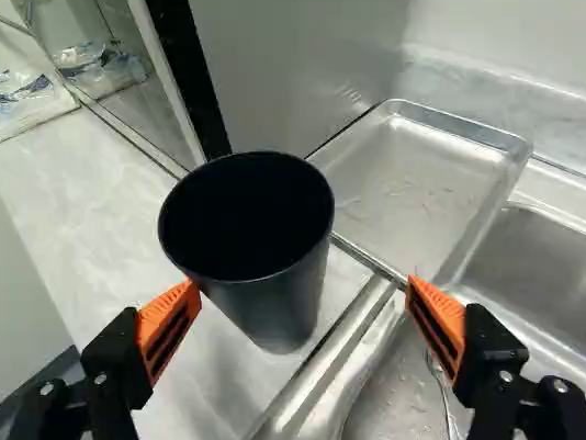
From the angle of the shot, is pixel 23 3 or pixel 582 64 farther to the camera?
pixel 23 3

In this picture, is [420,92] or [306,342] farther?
[420,92]

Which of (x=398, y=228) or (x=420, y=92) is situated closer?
(x=398, y=228)

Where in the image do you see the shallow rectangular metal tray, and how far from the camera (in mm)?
[423,187], 335 mm

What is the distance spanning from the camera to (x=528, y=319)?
14.81 inches

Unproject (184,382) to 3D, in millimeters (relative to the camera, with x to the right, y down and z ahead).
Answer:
(-91, 138, 217)

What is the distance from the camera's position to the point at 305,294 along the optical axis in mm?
139

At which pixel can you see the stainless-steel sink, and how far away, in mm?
(581,279), 307 mm

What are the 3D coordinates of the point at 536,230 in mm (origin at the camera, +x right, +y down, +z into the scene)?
(313, 14, 317)

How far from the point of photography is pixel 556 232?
0.995 feet

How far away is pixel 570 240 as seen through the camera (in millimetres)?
298

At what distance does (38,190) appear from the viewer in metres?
0.378

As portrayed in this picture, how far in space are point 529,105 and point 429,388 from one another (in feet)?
1.418

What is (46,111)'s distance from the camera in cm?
47.6

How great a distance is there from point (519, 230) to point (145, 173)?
52.3cm

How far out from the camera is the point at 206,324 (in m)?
0.245

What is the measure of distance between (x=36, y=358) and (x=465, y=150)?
132.1 centimetres

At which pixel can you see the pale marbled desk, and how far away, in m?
(72, 202), 0.358 m

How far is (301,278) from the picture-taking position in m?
0.119

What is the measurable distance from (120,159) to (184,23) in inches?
12.19
